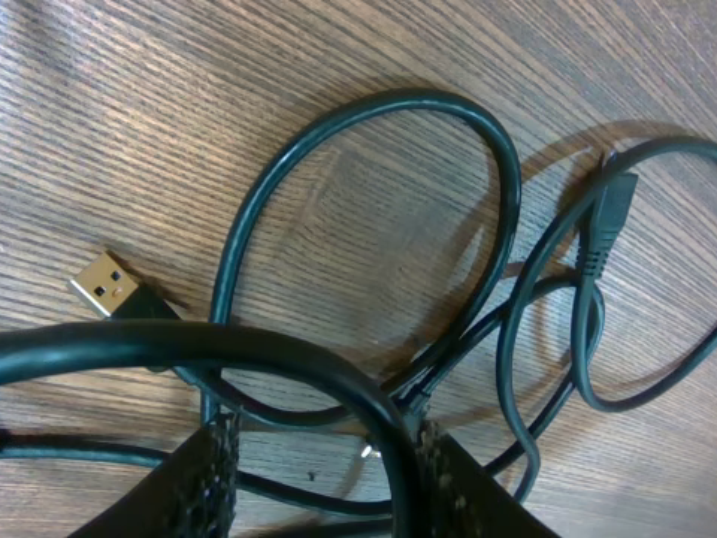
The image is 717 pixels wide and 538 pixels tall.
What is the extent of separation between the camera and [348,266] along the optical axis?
151 mm

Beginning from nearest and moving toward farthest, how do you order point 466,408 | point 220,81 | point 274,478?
point 220,81 → point 274,478 → point 466,408

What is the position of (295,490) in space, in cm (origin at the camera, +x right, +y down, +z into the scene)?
(-2.5, 8.6, 18.7)

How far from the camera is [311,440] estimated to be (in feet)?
0.595

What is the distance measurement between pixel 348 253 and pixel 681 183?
139 mm

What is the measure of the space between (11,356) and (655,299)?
242mm

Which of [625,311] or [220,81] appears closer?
[220,81]

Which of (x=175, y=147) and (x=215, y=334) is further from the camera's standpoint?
(x=175, y=147)

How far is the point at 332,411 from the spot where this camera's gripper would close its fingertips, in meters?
0.077

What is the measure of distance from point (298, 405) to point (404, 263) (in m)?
0.062

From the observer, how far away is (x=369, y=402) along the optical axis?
0.085 metres

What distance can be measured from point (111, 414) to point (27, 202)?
6.9 centimetres

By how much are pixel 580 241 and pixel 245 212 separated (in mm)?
127

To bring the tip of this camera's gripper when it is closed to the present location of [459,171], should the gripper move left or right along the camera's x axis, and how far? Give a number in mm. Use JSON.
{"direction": "right", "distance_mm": 37}

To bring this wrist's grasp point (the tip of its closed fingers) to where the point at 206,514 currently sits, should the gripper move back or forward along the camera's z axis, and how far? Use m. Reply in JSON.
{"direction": "back", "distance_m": 0.020}

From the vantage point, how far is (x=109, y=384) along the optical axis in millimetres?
138

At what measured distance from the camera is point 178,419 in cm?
15.3

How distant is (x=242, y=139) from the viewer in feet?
0.397

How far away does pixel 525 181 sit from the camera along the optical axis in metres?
0.163

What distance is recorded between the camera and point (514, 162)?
15.4 cm

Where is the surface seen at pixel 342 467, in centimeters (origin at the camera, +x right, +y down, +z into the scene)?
(-0.7, 8.0, 19.5)

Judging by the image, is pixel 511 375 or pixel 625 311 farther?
pixel 625 311

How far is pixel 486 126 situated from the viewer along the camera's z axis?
144 millimetres

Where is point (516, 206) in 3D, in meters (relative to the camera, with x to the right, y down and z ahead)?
(0.052, -0.021, 0.163)

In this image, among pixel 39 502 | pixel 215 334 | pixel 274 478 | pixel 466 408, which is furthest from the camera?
pixel 466 408

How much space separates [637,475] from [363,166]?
29.0cm

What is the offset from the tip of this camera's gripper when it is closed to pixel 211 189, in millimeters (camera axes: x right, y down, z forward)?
(-32, -55, 28)
